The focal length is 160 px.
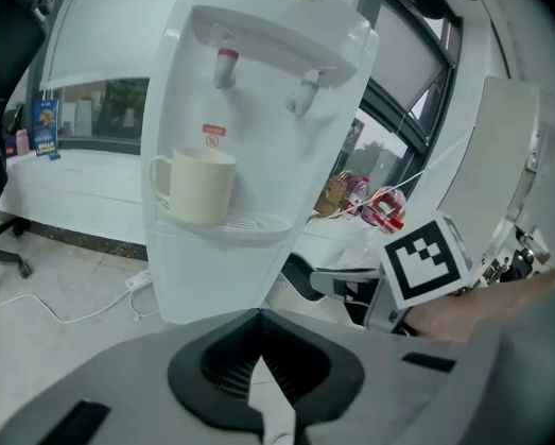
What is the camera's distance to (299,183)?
28.3 cm

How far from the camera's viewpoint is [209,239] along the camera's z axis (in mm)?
267

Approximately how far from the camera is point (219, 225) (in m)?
0.226

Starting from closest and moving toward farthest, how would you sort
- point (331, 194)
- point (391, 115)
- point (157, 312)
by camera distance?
point (157, 312) < point (331, 194) < point (391, 115)

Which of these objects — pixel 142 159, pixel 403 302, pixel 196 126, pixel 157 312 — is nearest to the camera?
pixel 403 302

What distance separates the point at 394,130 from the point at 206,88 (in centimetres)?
122.1

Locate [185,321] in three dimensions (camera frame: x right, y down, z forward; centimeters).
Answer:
(-27.5, 29.9, 38.7)

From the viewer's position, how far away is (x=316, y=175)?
0.872 ft

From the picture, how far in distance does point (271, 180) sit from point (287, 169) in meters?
0.033

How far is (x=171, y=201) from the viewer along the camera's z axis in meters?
0.185

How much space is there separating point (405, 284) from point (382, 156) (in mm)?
1473

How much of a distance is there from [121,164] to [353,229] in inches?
42.00

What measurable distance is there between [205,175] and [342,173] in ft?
4.294

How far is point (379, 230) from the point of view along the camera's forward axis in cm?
68.7

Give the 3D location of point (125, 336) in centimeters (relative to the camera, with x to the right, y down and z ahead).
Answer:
(-46.1, 34.9, 29.7)

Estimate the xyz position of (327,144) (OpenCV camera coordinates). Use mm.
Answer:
(81, -125, 244)

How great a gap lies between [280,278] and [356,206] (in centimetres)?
50.2

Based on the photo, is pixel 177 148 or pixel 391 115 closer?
pixel 177 148

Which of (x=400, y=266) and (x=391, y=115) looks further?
(x=391, y=115)

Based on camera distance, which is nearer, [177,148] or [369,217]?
[177,148]

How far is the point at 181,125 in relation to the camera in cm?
19.0

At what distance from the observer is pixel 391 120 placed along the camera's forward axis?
80.3 cm

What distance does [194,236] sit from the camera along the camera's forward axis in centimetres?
25.5
